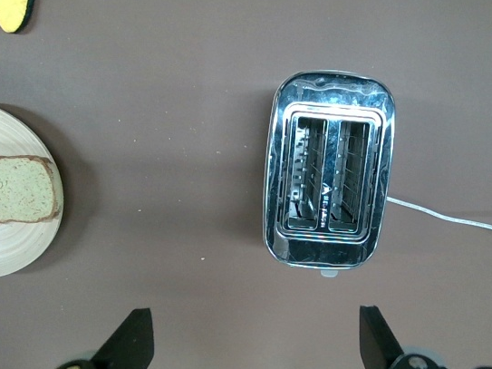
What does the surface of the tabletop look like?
It is a plain grey-brown surface with a few small pale specks scattered on it.

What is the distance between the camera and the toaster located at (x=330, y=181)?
about 43.5 cm

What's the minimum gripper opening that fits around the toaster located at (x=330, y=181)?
about 15.6 cm

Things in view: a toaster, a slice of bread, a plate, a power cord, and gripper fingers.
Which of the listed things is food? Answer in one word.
Bread

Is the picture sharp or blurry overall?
Mostly sharp

